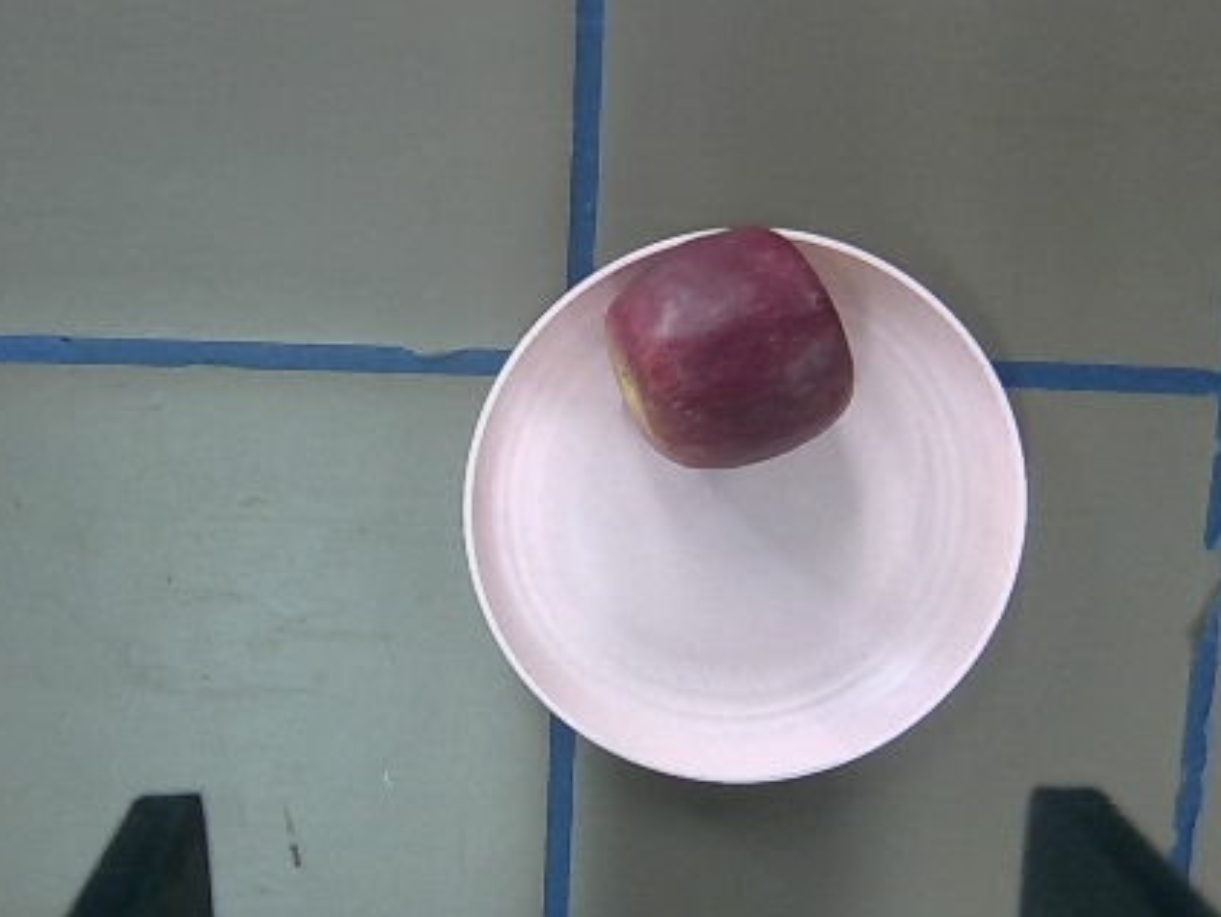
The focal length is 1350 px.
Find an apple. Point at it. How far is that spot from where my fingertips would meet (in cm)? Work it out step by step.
Where the fingertips would meet: pixel (613, 826), depth ~ 15.9 cm
Apple: pixel (727, 337), depth ~ 41.7 cm
Forward = object depth - fingertip depth = 41.7 - 15.9 = 25.8 cm
Right of the fingertips ~ 5.4 cm
Down from the fingertips ~ -8.8 cm
Total distance = sqrt(forward**2 + right**2 + down**2) = sqrt(25.8**2 + 5.4**2 + (-8.8)**2) = 27.8 cm
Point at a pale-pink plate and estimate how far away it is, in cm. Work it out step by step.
Location: (739, 626)
Edge pixels: (464, 516), (1025, 500)
Span in pixels = sqrt((1025 - 464)**2 + (516 - 500)**2) = 561 px
Actual span ~ 19.8 cm
Distance = focal length * actual span / span in pixels = 1350 * 19.8 / 561 = 47.6 cm
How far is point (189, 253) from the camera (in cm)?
49.5
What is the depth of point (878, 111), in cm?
48.2
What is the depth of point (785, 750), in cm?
49.7
